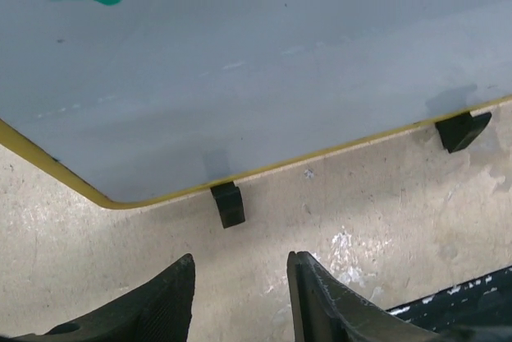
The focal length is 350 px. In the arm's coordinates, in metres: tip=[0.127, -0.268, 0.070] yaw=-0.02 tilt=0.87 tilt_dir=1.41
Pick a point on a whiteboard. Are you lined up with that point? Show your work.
Whiteboard: at (172, 94)
Going straight down, the gripper lands at: (235, 243)
Offset right in the image ≈ -0.027 m
Offset up in the image ≈ 0.053 m
Image right, in the arm's axes = (cos(yaw), sin(yaw)) = (cos(-0.02), sin(-0.02)) = (1.000, -0.020)
Image up, in the arm's axes = (-sin(yaw), cos(yaw)) = (0.020, 1.000)
Move = offset right * image right + offset up * image up = -0.027 * (1.000, -0.020) + 0.053 * (0.020, 1.000) = (-0.026, 0.054) m
Goal = tip + move = (0.127, -0.268) + (-0.026, 0.054) = (0.101, -0.214) m
Distance to move = sqrt((-0.026)^2 + 0.054^2) = 0.060 m
Lined up (within 0.02 m)? 0.060 >= 0.02, so no
